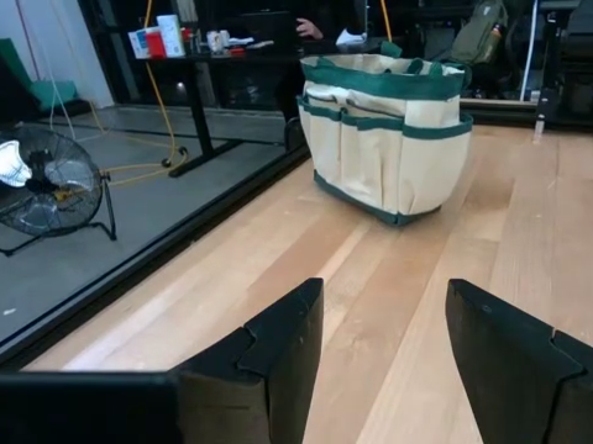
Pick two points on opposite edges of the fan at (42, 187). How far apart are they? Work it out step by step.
True span ≈ 51.1 cm
Opposite edges: (34, 128), (49, 235)
Span in the image = sqrt((49 - 34)^2 + (235 - 128)^2) = 108 px
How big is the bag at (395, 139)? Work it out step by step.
True span ≈ 16.9 cm
Opposite edges: (304, 131), (467, 147)
Span in the image = sqrt((467 - 304)^2 + (147 - 131)^2) = 164 px
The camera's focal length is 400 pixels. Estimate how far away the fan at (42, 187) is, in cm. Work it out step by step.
Distance from the camera = focal length * true span / span in the image = 400 * 51.1 / 108 = 189.3 cm
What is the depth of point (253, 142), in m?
3.128
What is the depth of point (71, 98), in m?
3.589
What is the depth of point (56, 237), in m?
2.024
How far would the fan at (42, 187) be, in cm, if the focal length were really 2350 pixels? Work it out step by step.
Distance from the camera = focal length * true span / span in the image = 2350 * 51.1 / 108 = 1111.9 cm
